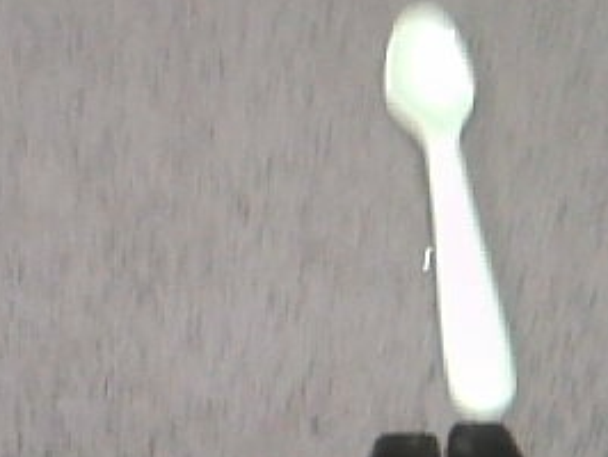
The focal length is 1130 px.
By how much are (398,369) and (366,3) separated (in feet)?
0.492

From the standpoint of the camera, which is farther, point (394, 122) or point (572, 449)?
point (394, 122)

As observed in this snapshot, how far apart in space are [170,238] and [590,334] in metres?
0.142

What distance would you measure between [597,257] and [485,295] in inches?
1.85

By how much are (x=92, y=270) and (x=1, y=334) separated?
0.033 m

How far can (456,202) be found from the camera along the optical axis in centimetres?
37.8

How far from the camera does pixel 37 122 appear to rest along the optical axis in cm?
40.1

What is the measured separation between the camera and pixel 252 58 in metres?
0.417

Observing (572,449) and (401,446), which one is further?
(572,449)

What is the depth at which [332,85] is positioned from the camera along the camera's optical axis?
412mm

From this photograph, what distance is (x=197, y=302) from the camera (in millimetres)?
369

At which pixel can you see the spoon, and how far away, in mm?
(456,209), 377 mm

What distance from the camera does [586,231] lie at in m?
0.385

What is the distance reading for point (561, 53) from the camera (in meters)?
0.423

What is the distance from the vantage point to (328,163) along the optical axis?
0.396 m

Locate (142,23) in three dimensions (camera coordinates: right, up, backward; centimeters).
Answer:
(-5.8, 7.5, -42.3)

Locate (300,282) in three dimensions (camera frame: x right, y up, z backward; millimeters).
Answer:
(-1, -18, -373)

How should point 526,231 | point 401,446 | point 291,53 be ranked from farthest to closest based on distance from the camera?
point 291,53 → point 526,231 → point 401,446
